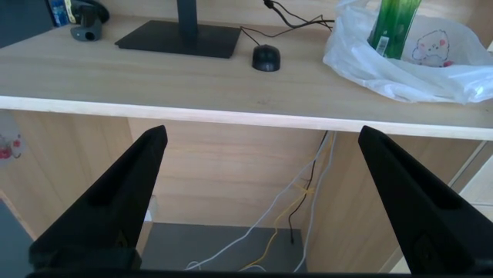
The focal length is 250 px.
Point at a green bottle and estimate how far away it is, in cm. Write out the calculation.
Position in the image: (393, 28)
Opposite edges: (377, 19), (408, 30)
Apparent size = √((408 - 377)² + (30 - 19)²) = 33 px
Physical size ≈ 5.3 cm
Depth = focal length · physical size / apparent size = 250 · 5.3 / 33 = 40.2 cm
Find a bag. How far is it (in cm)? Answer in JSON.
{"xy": [400, 66], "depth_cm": 34.5}
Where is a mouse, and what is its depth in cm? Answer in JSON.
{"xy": [266, 57], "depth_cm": 41.7}
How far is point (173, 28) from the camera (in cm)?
54.2
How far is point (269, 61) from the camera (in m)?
0.417
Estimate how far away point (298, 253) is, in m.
1.101
